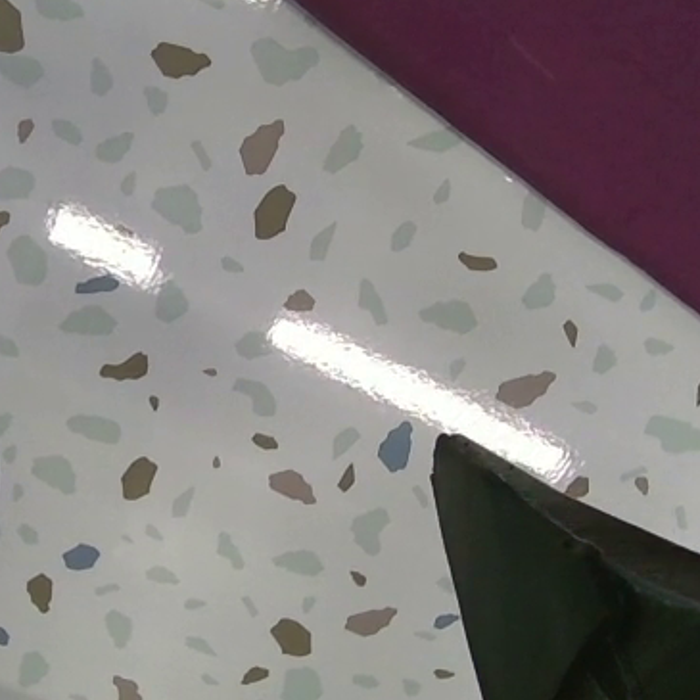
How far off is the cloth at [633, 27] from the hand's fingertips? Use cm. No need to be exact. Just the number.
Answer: 20
